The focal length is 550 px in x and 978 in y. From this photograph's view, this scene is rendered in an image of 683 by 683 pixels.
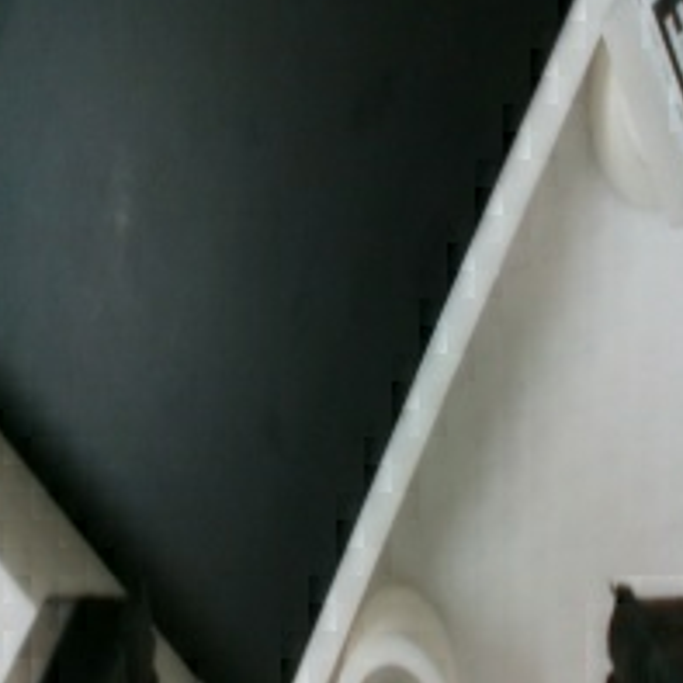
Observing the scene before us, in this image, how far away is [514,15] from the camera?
6.09 inches

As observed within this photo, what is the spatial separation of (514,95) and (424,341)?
4.6cm

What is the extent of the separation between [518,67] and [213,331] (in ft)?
0.329

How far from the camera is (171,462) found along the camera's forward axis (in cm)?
17.4

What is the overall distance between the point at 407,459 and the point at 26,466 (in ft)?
0.424

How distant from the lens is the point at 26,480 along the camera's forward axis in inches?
6.71

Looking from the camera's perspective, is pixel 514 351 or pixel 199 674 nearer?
pixel 514 351

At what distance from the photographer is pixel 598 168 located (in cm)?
15.0

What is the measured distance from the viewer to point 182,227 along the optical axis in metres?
0.172

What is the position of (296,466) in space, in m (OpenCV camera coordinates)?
(-0.014, 0.022, 0.168)

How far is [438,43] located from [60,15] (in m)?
0.119

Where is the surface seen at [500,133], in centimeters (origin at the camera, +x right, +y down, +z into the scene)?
(4.5, -3.3, 15.6)

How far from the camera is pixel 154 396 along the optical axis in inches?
6.87

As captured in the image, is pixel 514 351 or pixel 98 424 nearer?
pixel 514 351

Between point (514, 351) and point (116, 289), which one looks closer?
point (514, 351)

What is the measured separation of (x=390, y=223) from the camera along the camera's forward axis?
0.530 ft

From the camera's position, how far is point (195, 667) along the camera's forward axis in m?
0.175

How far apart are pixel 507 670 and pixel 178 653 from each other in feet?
0.333

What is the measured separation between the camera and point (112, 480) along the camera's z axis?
17.8 cm

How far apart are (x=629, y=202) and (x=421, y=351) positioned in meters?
0.060

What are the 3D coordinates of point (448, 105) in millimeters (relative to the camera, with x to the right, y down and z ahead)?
(31, -38, 158)
